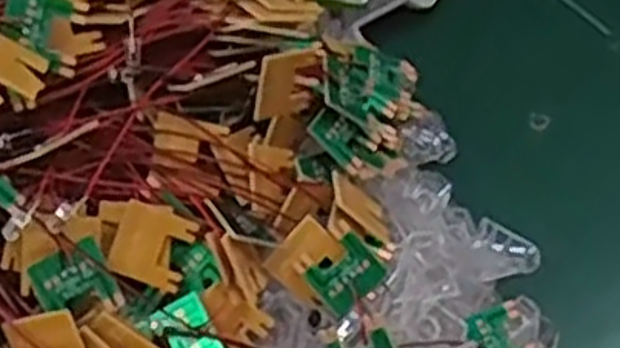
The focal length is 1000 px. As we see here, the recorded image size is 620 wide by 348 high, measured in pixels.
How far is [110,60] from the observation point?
1.101ft

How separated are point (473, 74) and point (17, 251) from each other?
27.9cm

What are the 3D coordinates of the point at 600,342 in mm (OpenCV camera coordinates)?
(119, 69, 410)

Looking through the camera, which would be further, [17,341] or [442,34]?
[442,34]

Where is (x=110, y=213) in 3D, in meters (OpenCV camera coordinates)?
(-0.065, 0.013, 0.323)

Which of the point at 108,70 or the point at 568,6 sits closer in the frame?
the point at 108,70

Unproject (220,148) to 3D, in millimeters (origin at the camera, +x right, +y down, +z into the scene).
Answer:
(-31, -9, 348)

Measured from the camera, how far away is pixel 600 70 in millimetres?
508

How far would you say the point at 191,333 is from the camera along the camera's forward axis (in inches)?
12.71

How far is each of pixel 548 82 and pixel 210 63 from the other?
0.215 m

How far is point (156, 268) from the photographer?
328mm

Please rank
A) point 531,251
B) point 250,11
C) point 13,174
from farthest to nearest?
point 531,251, point 250,11, point 13,174

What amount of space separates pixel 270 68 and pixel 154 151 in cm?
4.9

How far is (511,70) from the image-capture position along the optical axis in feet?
1.684

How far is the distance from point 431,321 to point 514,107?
172 millimetres

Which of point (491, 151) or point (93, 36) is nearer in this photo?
point (93, 36)

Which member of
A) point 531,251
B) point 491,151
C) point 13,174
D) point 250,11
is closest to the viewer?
point 13,174

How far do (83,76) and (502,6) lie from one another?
27.7 centimetres

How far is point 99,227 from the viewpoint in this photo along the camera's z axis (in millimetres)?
320

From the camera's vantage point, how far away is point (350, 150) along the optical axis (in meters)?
0.380

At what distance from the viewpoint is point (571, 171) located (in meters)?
0.474

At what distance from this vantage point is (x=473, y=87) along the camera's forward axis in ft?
1.672

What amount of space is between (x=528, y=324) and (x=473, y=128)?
127 millimetres
